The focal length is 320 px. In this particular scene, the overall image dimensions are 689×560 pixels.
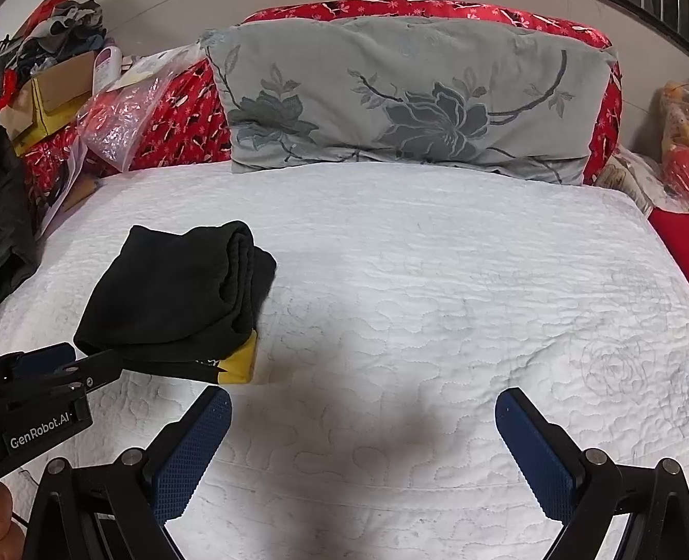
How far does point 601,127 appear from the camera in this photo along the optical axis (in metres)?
0.42

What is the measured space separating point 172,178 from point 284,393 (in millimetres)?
517

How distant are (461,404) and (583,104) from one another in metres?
0.47

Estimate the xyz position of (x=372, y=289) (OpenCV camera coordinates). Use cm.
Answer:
(2.4, 0.8, 28.0)

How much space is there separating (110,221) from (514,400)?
59.4 cm

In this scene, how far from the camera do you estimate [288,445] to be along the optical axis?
0.19 m

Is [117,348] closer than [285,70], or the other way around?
[117,348]

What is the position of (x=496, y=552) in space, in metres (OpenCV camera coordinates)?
(0.092, 0.167, 0.125)

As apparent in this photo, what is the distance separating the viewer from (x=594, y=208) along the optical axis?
1.237 ft

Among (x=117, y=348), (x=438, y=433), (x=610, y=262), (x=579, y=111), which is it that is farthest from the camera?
(x=579, y=111)

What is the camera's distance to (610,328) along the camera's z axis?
225 mm

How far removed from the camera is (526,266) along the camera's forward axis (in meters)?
0.29

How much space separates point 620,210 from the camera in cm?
37.4

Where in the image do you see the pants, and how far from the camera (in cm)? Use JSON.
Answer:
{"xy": [178, 293], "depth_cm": 22.7}

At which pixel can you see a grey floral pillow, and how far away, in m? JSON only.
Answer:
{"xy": [405, 102], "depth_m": 0.407}

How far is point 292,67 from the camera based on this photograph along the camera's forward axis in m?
0.39

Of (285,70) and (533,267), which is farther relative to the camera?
(285,70)

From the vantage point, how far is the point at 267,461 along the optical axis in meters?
0.18

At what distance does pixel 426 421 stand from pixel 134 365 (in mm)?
232
